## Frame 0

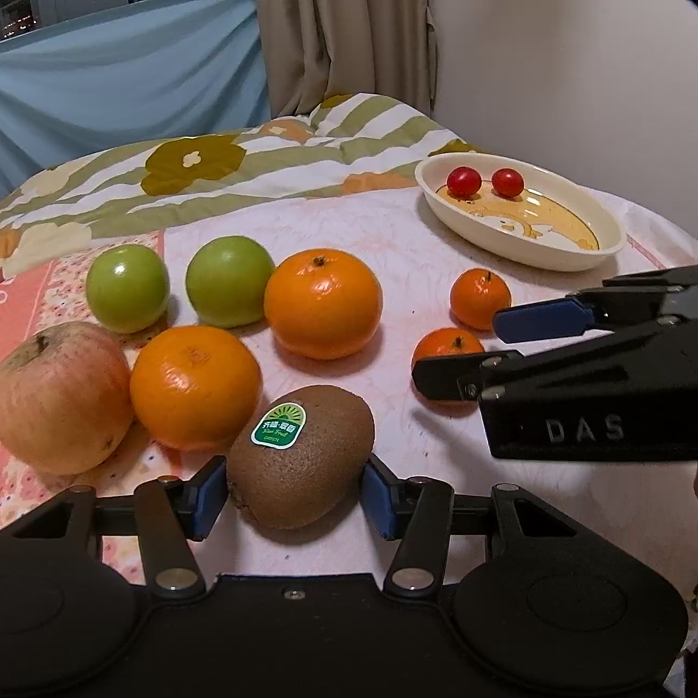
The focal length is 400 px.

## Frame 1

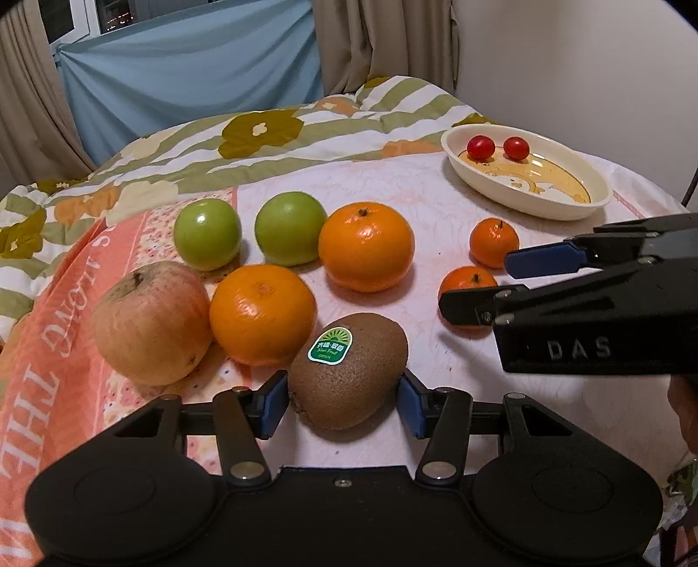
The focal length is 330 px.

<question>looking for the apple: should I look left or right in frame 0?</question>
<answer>Left</answer>
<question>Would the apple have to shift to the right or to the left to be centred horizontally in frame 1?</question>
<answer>Right</answer>
